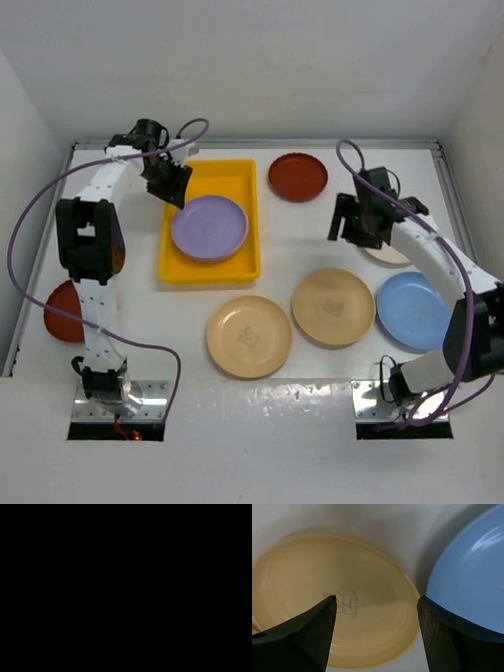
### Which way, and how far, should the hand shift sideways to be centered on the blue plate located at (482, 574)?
right: 10.8 cm

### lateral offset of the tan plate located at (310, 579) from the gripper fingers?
left: 7.6 cm

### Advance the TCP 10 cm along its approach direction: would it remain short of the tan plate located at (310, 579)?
no

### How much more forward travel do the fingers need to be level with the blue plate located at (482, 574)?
4.1 cm

